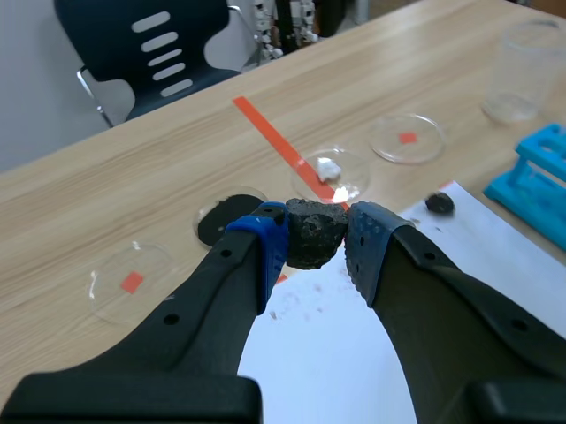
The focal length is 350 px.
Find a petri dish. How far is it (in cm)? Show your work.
Position in the image: (409, 139)
Opposite edges: (370, 139), (445, 139)
Size in the image = 445 - 370 = 75 px
True size ≈ 9.3 cm
Depth = focal length * true size / size in the image = 350 * 9.3 / 75 = 43.4 cm
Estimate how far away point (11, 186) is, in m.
0.483
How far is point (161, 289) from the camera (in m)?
0.352
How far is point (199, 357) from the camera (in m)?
0.076
